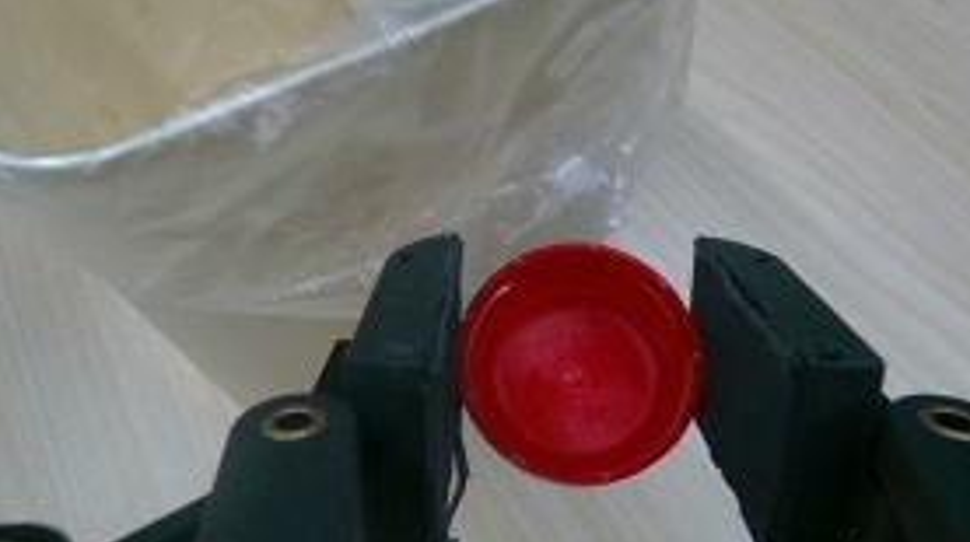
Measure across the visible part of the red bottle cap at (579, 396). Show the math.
Actual span ≈ 2.9 cm
Endpoints: (579, 243), (579, 484)
Span in the image = 484 − 243 = 241 px
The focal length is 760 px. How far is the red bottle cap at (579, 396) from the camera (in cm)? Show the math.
Distance = focal length × actual span / span in the image = 760 × 2.9 / 241 = 9.1 cm
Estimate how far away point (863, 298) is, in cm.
26.3
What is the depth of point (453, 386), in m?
0.09
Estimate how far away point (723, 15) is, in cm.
34.5
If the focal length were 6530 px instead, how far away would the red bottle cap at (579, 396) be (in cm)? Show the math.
Distance = focal length × actual span / span in the image = 6530 × 2.9 / 241 = 78.6 cm
